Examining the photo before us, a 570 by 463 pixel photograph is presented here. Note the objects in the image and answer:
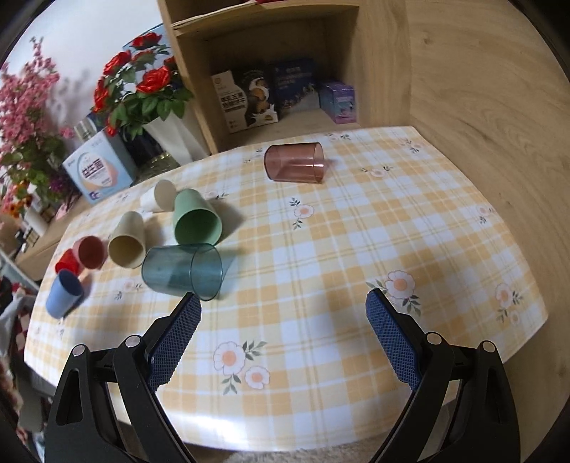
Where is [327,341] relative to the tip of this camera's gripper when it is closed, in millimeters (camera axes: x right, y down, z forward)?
(46, 70, 75)

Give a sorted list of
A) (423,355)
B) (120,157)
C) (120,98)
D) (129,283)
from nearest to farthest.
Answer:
(423,355) → (129,283) → (120,98) → (120,157)

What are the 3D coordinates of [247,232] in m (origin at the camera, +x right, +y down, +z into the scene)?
(-0.050, -0.006, 0.324)

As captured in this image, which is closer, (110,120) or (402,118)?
(110,120)

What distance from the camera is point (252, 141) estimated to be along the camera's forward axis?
591mm

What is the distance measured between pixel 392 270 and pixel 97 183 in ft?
2.997

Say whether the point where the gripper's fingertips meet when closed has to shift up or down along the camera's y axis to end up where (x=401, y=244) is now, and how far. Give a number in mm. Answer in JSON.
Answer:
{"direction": "up", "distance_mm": 27}

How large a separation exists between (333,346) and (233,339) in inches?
4.28

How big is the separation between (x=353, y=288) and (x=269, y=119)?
0.622 meters

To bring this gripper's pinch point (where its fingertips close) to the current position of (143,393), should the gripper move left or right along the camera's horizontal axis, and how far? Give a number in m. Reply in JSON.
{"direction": "left", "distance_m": 0.042}

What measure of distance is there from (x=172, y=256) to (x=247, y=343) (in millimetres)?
129

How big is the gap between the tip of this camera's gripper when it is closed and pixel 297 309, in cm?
11.4

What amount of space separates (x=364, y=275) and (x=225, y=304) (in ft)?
0.556

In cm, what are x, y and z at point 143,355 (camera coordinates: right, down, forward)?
(-5.2, 4.5, 6.2)

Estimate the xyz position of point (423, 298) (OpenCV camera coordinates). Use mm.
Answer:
(162, 70, 207)

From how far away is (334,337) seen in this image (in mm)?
205

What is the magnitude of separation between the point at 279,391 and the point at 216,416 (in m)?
0.075

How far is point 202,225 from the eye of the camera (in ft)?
1.112

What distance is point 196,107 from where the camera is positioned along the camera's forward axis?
1.356 feet

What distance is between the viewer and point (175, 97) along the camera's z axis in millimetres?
362

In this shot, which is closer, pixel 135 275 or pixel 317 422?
pixel 317 422

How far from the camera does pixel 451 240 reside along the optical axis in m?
0.243

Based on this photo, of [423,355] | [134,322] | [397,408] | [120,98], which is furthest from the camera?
[120,98]

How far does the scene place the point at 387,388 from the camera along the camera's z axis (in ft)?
0.513

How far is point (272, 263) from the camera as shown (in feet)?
0.919

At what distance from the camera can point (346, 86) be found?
1.678 ft

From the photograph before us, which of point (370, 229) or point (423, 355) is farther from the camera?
point (370, 229)
